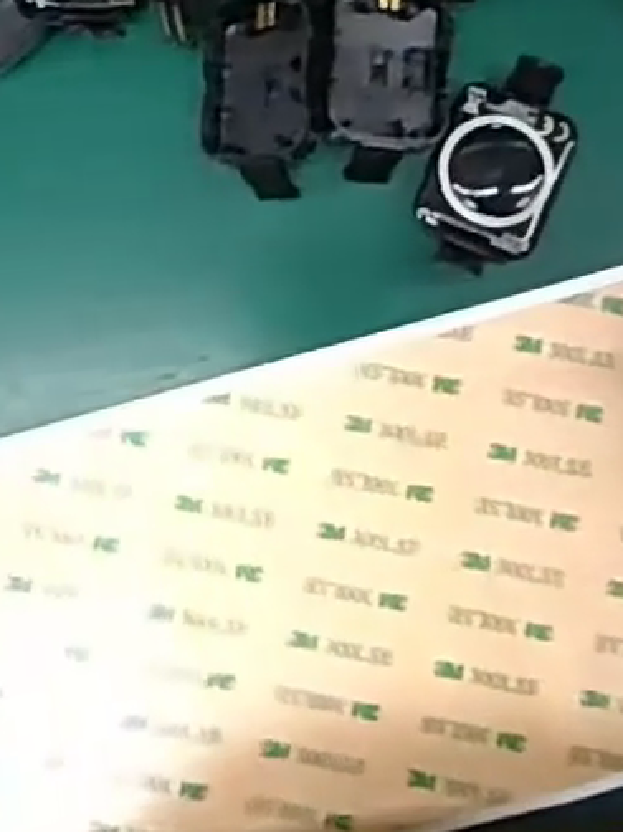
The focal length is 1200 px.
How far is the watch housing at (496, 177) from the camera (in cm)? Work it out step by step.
Edge pixels: (543, 60), (457, 263)
True span: about 5.6 cm
Span in the image = sqrt((543 - 457)^2 + (263 - 60)^2) = 220 px
Distance from the camera = focal length * true span / span in the image = 1200 * 5.6 / 220 = 30.5 cm
